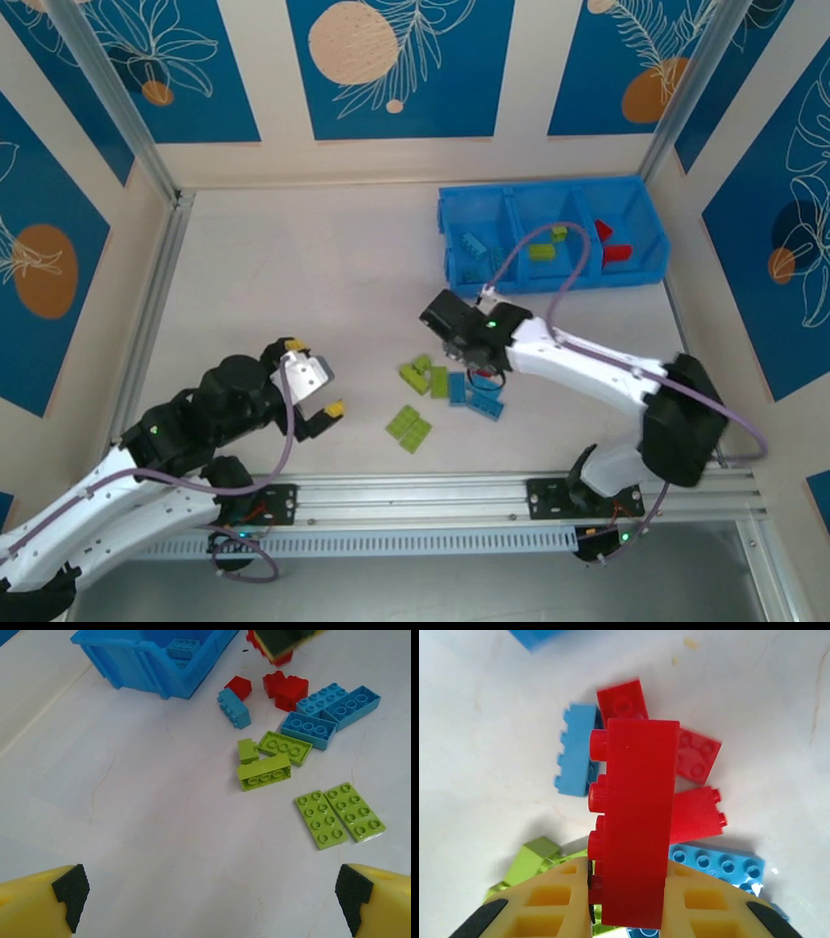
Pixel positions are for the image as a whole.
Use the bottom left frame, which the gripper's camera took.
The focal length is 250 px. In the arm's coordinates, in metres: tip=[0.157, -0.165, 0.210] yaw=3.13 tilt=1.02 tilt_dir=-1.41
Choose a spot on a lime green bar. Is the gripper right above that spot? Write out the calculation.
Lime green bar: pixel (263, 773)
Going straight down, the gripper lands at: (263, 914)
Offset right in the picture ≈ 0.021 m
Offset up in the picture ≈ 0.149 m
Picture right, in the arm's axes = (cos(yaw), sin(yaw)) = (cos(3.13), sin(3.13)) = (-1.000, 0.012)
Picture up, in the arm's axes = (-sin(yaw), cos(yaw)) = (-0.012, -1.000)
Move = offset right × picture right + offset up × picture up = 0.021 × (-1.000, 0.012) + 0.149 × (-0.012, -1.000) = (-0.023, -0.149) m
Target = tip + move = (0.157, -0.165) + (-0.023, -0.149) = (0.134, -0.314) m
Length of the move = √((-0.023)² + (-0.149)²) = 0.151 m
Lined up (within 0.02 m)? 0.151 ≥ 0.02, so no
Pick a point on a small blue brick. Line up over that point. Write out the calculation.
Small blue brick: pixel (234, 708)
Going straight down, the gripper lands at: (263, 914)
Offset right in the picture ≈ -0.007 m
Offset up in the picture ≈ 0.268 m
Picture right, in the arm's axes = (cos(yaw), sin(yaw)) = (cos(3.13), sin(3.13)) = (-1.000, 0.012)
Picture up, in the arm's axes = (-sin(yaw), cos(yaw)) = (-0.012, -1.000)
Move = offset right × picture right + offset up × picture up = -0.007 × (-1.000, 0.012) + 0.268 × (-0.012, -1.000) = (0.004, -0.268) m
Target = tip + move = (0.157, -0.165) + (0.004, -0.268) = (0.161, -0.433) m
Length of the move = √(0.004² + (-0.268)²) = 0.268 m
Already lined up (within 0.02 m)? 0.268 ≥ 0.02, so no
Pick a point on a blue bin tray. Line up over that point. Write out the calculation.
Blue bin tray: pixel (138, 659)
Going straight down, the gripper lands at: (263, 914)
Offset right in the picture ≈ -0.143 m
Offset up in the picture ≈ 0.356 m
Picture right, in the arm's axes = (cos(yaw), sin(yaw)) = (cos(3.13), sin(3.13)) = (-1.000, 0.012)
Picture up, in the arm's axes = (-sin(yaw), cos(yaw)) = (-0.012, -1.000)
Move = offset right × picture right + offset up × picture up = -0.143 × (-1.000, 0.012) + 0.356 × (-0.012, -1.000) = (0.139, -0.358) m
Target = tip + move = (0.157, -0.165) + (0.139, -0.358) = (0.296, -0.523) m
Length of the move = √(0.139² + (-0.358)²) = 0.384 m
Already lined up (within 0.02 m)? 0.384 ≥ 0.02, so no
